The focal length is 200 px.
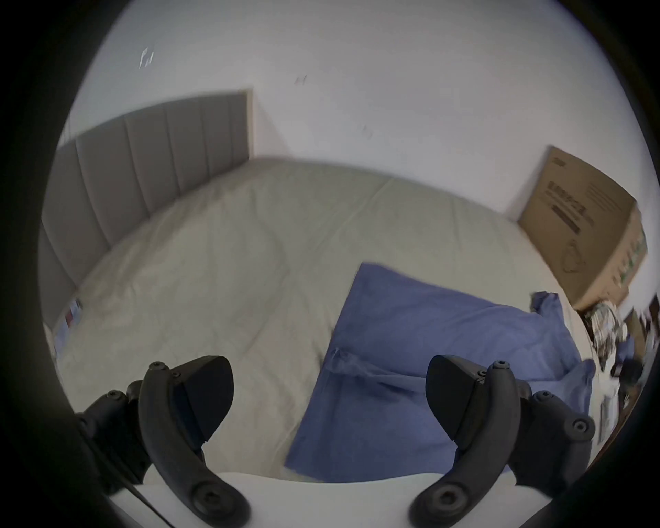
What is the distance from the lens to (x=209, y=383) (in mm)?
63

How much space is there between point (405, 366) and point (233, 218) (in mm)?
455

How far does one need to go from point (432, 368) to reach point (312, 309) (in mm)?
202

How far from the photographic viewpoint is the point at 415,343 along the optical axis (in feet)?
0.786

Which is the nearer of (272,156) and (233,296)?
(233,296)

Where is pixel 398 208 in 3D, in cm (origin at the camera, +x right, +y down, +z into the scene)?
(20.2, -16.7, 53.8)

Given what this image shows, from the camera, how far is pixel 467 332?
0.252 metres

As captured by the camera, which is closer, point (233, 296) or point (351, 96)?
point (233, 296)

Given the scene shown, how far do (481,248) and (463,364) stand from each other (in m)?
0.534

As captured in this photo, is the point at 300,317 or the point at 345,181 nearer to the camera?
the point at 300,317

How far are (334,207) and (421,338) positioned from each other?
0.371 m

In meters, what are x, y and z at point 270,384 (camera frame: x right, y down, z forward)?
(-0.068, 0.137, 0.190)

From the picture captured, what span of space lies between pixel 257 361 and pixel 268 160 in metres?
0.901

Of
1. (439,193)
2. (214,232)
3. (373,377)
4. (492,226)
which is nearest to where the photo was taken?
(373,377)

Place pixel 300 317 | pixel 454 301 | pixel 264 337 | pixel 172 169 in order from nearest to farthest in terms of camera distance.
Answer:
pixel 264 337 → pixel 300 317 → pixel 454 301 → pixel 172 169

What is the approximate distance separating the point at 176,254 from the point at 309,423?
1.263ft

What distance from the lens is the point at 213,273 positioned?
0.297m

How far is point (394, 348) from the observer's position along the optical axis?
0.234 m

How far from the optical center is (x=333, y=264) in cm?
33.9

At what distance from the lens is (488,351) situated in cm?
22.5

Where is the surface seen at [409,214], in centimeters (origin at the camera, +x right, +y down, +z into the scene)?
(22.5, -14.3, 51.5)

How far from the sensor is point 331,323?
0.257 meters

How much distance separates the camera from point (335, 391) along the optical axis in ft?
0.627
